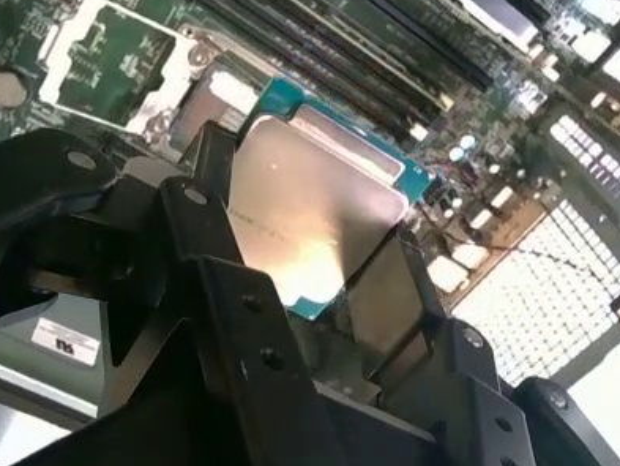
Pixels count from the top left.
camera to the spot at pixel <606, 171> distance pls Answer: 29.4cm
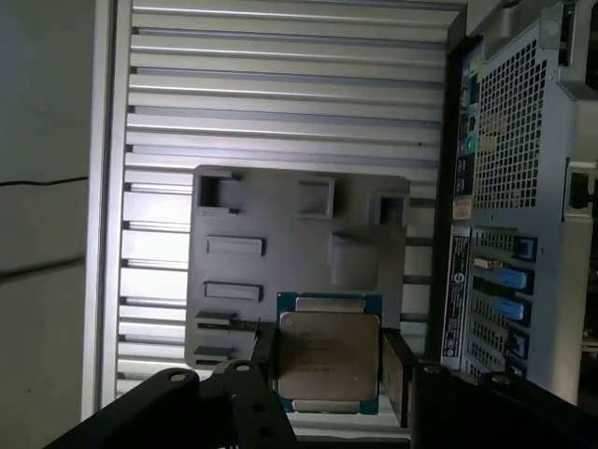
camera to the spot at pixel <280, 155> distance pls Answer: 37.6cm
